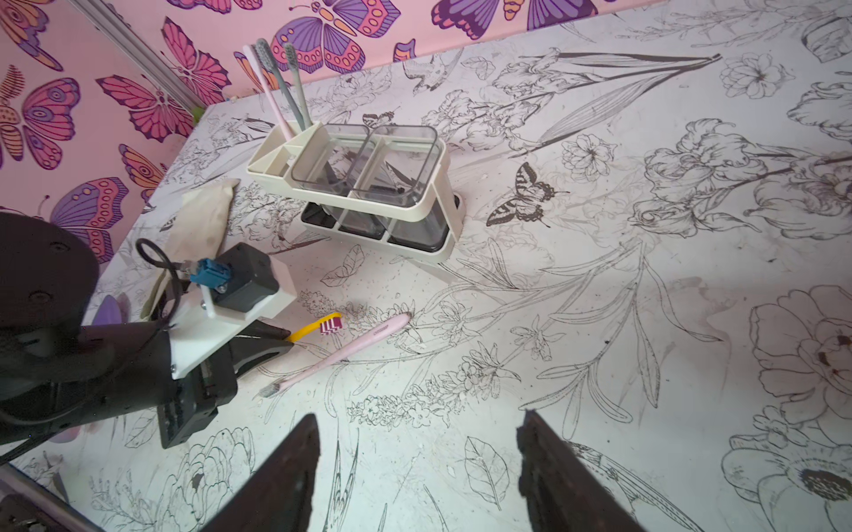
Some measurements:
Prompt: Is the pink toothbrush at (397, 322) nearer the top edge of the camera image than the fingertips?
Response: Yes.

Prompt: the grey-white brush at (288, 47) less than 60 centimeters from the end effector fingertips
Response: Yes.

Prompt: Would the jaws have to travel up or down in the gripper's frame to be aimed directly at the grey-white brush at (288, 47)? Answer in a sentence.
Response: Move up.

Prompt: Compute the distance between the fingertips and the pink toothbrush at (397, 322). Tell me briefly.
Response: 22.3 centimeters away.

